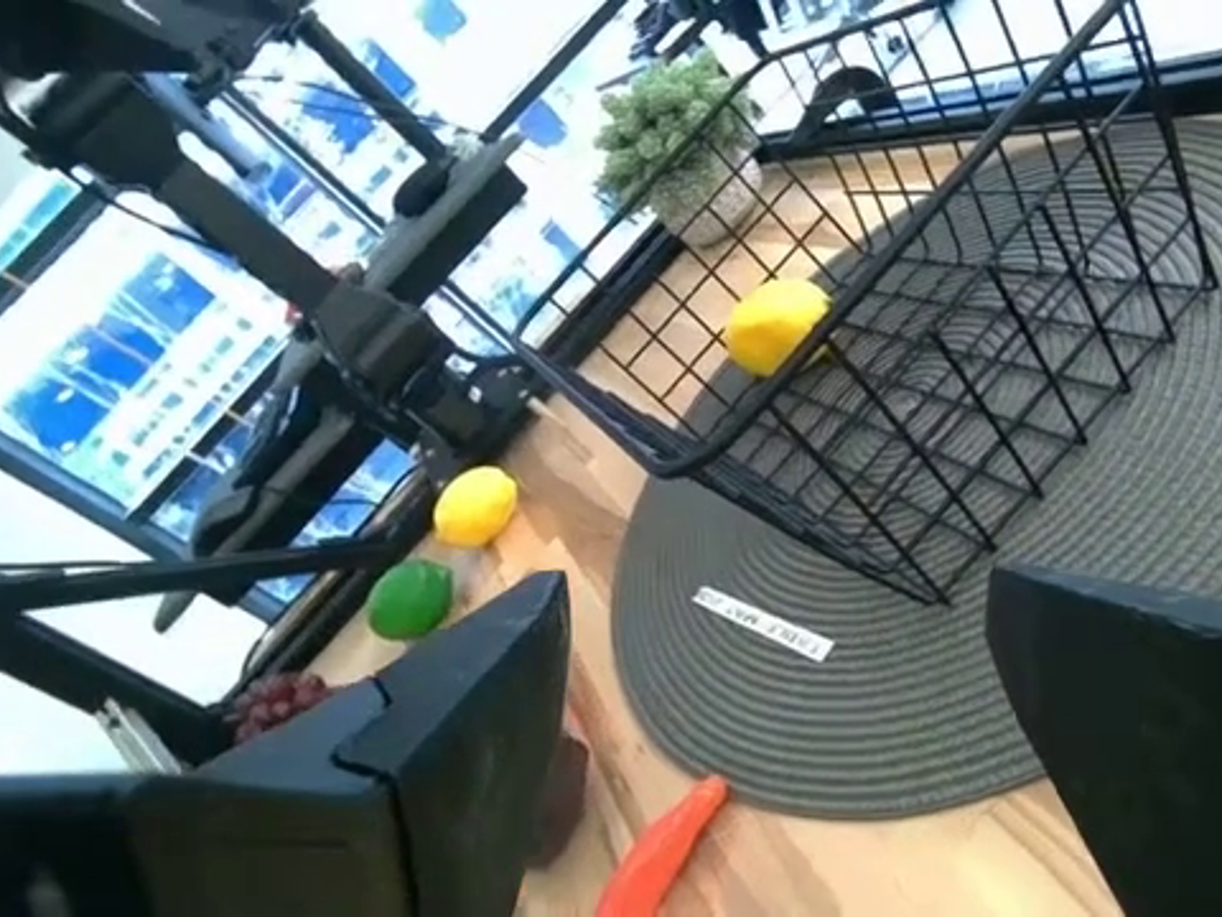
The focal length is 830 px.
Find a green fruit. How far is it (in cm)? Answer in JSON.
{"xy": [411, 599], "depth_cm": 59.0}
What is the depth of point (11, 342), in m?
2.54
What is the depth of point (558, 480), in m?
0.62
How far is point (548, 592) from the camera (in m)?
0.10
